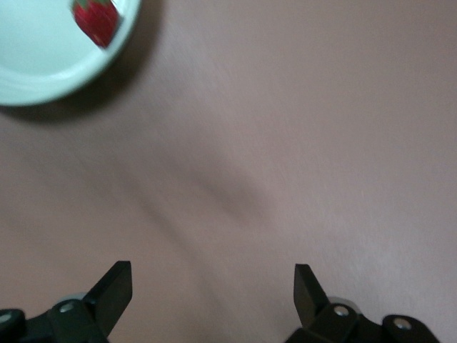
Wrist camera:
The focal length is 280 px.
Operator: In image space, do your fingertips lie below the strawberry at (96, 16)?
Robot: Yes.
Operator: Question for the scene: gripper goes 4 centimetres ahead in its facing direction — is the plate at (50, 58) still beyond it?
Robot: Yes.
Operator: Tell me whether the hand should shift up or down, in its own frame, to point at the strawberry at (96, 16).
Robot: Up.
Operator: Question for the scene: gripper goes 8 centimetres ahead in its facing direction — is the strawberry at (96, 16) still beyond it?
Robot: No.
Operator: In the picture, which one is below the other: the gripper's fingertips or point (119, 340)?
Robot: Point (119, 340).
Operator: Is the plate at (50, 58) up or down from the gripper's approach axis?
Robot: Up.
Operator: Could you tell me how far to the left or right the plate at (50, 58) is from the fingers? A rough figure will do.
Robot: 0.13 metres left.
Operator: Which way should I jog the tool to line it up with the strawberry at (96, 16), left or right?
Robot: Left.
